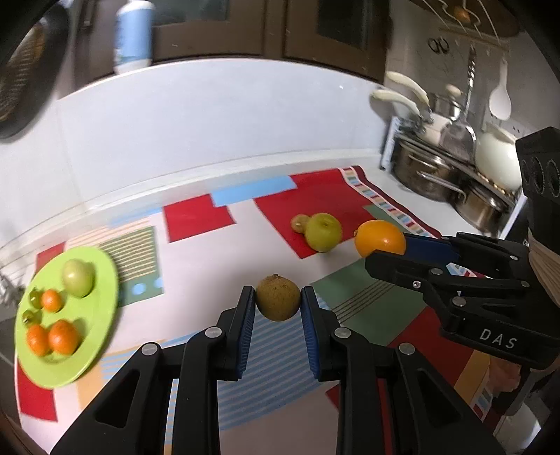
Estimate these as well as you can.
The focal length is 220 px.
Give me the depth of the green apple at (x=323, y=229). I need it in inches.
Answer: Somewhere near 10.2 inches.
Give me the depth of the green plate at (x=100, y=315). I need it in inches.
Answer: Somewhere near 6.6 inches.
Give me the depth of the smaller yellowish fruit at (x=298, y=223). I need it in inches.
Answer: Somewhere near 11.9 inches.
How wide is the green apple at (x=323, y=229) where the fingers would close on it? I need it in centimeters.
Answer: About 4.7 centimeters.
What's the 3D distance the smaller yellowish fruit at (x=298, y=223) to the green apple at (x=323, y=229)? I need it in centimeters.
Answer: Looks like 5.2 centimeters.
